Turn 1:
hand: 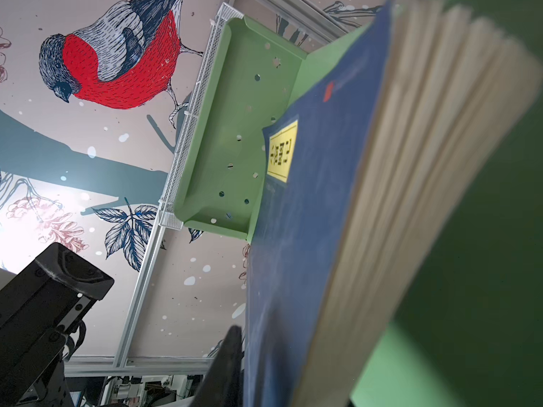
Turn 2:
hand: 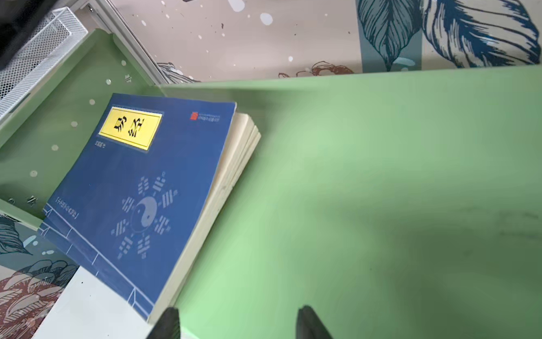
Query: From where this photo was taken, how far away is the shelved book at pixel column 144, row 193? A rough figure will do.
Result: About 188mm.
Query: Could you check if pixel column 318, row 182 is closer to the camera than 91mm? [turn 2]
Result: No.
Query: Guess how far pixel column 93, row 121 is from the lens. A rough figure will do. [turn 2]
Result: About 283mm.
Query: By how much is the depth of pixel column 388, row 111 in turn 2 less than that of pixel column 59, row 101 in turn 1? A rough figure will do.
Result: 320mm.
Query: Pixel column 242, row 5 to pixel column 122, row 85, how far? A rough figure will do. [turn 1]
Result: About 324mm.
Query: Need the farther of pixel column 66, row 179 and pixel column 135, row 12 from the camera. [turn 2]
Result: Pixel column 135, row 12.
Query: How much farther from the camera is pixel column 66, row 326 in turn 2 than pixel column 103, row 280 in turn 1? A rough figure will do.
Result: 284mm.
